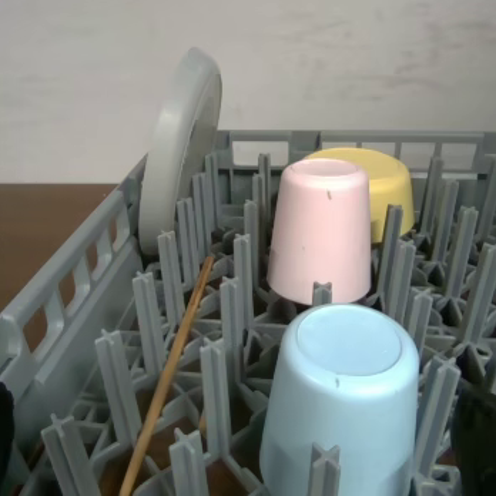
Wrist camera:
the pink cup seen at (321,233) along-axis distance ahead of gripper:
20.0 cm
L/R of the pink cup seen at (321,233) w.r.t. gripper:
right
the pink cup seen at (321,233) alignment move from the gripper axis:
right: 5.7 cm; down: 4.9 cm
